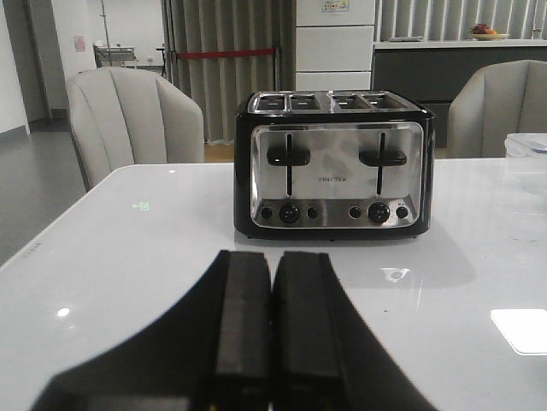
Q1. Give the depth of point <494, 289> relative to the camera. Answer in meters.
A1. Depth: 0.46 meters.

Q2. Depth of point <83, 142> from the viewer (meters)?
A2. I'd say 1.37 meters.

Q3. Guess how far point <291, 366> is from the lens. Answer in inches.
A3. Looks like 3 inches.

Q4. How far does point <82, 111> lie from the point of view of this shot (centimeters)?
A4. Point <82, 111> sits about 137 centimeters away.

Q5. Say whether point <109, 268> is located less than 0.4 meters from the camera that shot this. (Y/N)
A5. N

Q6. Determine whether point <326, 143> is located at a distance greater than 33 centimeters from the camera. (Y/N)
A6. Y

